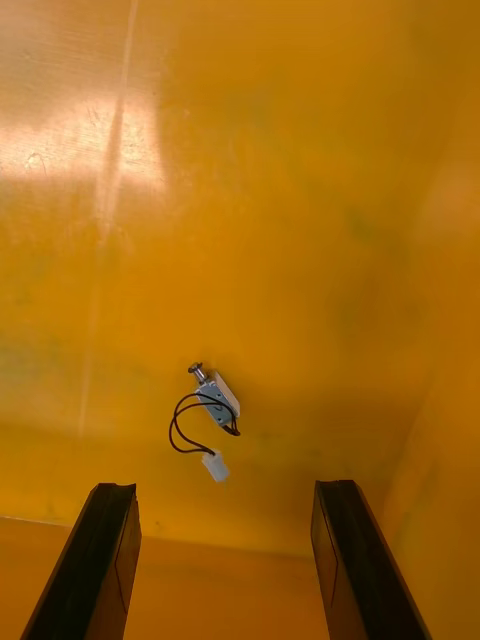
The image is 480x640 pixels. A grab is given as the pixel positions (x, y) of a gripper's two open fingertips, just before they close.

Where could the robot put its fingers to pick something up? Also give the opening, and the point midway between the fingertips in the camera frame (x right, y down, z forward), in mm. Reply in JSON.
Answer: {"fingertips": [[184, 418], [251, 373]], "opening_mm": 36, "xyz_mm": [-6, 37, 171]}

